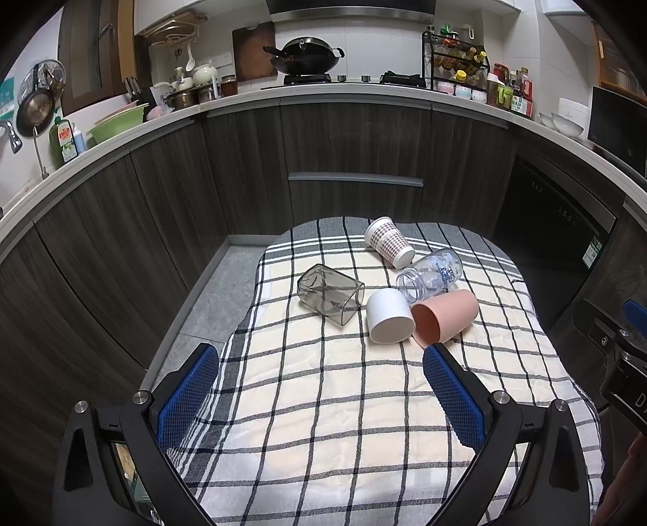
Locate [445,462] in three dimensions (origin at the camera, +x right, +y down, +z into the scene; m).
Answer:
(0.155, 0.237, 0.219)

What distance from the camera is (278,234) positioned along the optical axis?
1.268 metres

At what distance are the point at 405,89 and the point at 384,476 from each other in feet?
3.459

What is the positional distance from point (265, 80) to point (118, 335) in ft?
4.957

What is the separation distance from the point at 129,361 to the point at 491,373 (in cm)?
98.7

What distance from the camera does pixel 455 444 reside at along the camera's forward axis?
23.5 cm

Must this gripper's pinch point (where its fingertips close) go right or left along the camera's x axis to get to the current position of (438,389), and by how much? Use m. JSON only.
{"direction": "right", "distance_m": 0.050}

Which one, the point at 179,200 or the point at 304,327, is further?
the point at 179,200

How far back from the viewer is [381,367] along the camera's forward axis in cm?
33.6

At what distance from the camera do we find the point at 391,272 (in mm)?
481

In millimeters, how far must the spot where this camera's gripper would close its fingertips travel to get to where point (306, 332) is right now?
263

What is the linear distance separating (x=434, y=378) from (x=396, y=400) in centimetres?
24.0

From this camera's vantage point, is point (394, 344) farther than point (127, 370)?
No

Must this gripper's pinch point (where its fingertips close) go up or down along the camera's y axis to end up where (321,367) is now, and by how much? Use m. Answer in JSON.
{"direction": "down", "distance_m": 0.098}

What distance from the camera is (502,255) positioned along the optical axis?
50.3cm

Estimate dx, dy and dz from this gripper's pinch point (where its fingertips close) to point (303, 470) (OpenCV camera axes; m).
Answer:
(-0.021, 0.199, 0.100)

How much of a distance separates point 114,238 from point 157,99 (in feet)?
3.607

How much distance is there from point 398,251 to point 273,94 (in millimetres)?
793

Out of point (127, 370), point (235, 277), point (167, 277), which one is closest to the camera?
point (127, 370)

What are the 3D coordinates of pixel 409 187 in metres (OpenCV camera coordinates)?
(0.377, -0.377, 0.989)

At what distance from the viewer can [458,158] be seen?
845mm

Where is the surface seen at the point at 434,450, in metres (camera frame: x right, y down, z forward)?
(0.143, 0.223, 0.234)

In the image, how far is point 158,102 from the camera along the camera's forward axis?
0.994m

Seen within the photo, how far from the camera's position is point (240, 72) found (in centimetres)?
109.7

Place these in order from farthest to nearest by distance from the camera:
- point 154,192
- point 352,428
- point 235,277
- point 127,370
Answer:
point 235,277 → point 154,192 → point 127,370 → point 352,428

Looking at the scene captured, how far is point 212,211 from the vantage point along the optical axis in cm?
112.1

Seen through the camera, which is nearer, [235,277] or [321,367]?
[321,367]
